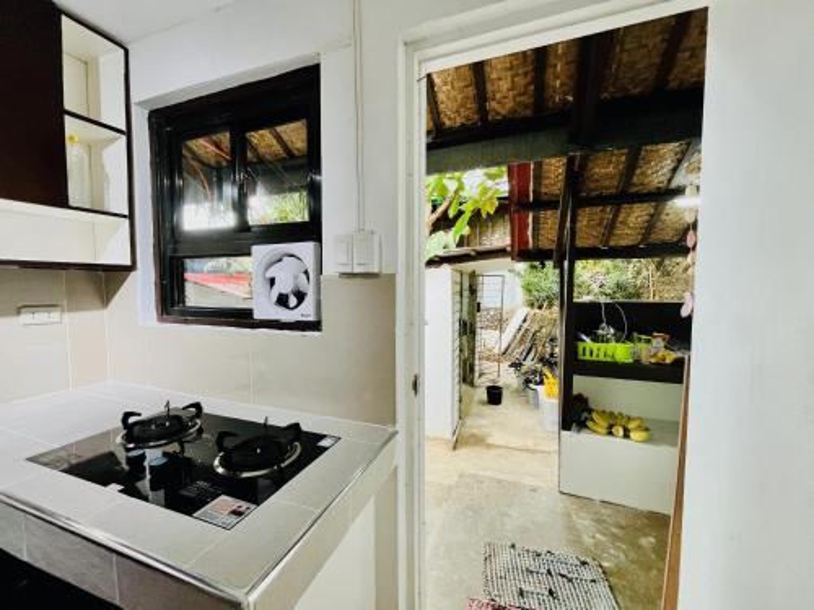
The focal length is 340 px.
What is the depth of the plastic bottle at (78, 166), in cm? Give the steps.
Endpoints: (77, 134), (80, 208)
True span ≈ 27.2 cm
Apparent span = √((80 - 77)² + (208 - 134)²) = 74 px
Distance = focal length · true span / apparent span = 340 · 27.2 / 74 = 125.0 cm
